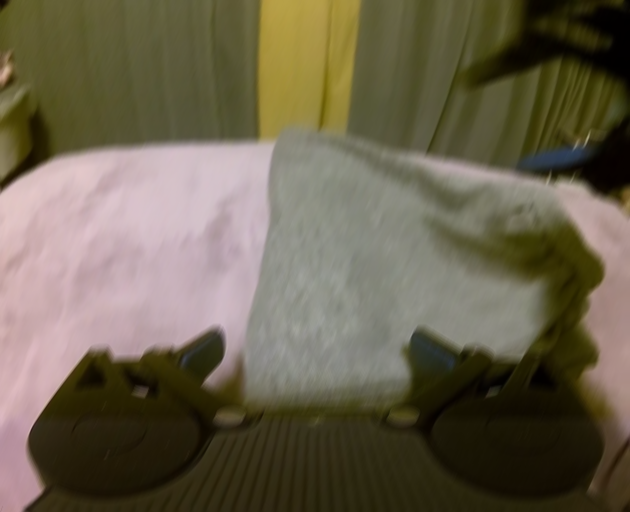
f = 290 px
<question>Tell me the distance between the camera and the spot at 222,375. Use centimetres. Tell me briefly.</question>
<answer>The spot at 222,375 is at a depth of 18.8 cm.</answer>
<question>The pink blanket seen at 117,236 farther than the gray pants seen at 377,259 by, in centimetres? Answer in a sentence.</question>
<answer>The camera's distance to the pink blanket seen at 117,236 is greater than its distance to the gray pants seen at 377,259 by 4.9 cm.</answer>
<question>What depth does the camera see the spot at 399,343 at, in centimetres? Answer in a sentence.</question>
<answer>The distance between the lens and the spot at 399,343 is 17.2 cm.</answer>
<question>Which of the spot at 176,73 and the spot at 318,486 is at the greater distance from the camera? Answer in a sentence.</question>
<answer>Depth comparison of the spot at 176,73 and the spot at 318,486: the farther is the spot at 176,73.</answer>
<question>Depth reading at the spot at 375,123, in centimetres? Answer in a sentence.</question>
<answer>The spot at 375,123 has a depth from the camera of 101.5 cm.</answer>
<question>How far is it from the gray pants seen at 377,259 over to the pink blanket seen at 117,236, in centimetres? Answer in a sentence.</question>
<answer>The distance separating the gray pants seen at 377,259 and the pink blanket seen at 117,236 is roughly 26.4 cm.</answer>
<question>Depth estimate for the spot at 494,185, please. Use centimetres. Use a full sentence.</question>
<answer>The camera's distance to the spot at 494,185 comes out to 25.1 cm.</answer>
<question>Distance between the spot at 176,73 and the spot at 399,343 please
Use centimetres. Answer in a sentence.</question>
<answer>The real-world distance between the spot at 176,73 and the spot at 399,343 is approximately 113.5 cm.</answer>
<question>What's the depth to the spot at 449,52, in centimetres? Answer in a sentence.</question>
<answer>In this image, the depth of the spot at 449,52 is roughly 79.6 cm.</answer>
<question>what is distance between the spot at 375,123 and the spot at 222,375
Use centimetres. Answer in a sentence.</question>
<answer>The actual distance between the spot at 375,123 and the spot at 222,375 is close to 106.5 cm.</answer>
